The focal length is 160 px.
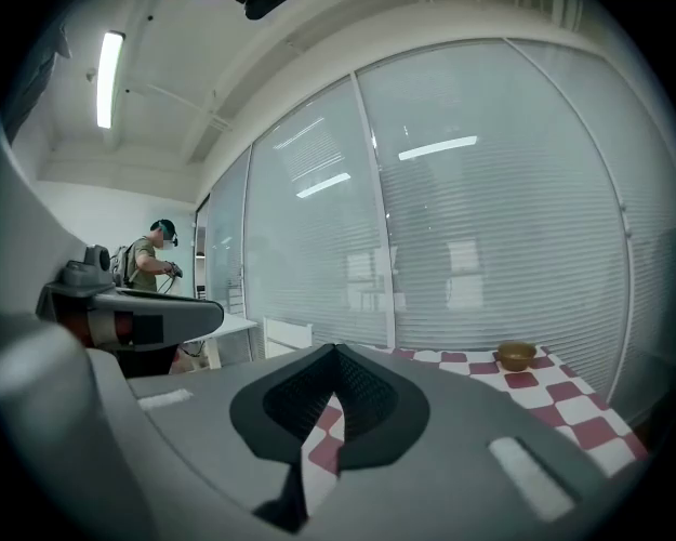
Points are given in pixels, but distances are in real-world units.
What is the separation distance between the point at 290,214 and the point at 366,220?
452mm

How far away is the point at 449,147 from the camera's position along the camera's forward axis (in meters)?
0.453

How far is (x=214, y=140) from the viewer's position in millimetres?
1849

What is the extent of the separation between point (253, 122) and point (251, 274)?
5.028ft

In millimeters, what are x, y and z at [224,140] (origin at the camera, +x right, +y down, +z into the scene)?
(-1586, -1800, 1622)

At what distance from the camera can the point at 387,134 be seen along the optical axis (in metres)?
0.576

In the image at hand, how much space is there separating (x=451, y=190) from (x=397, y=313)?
1.585 feet

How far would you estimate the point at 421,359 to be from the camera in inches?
17.51

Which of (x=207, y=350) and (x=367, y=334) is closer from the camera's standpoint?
(x=367, y=334)

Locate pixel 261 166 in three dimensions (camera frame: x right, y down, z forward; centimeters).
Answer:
(-58.9, -79.5, 105.5)

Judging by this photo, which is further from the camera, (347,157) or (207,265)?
(207,265)

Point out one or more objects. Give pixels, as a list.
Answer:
- person (146, 259)

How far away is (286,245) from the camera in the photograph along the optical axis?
87.8cm

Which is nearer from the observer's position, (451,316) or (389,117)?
(451,316)

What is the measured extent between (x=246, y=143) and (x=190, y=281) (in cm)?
216.6

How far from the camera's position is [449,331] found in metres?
0.485

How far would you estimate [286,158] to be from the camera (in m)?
0.900

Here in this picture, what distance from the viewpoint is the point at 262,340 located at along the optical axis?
1.017 meters
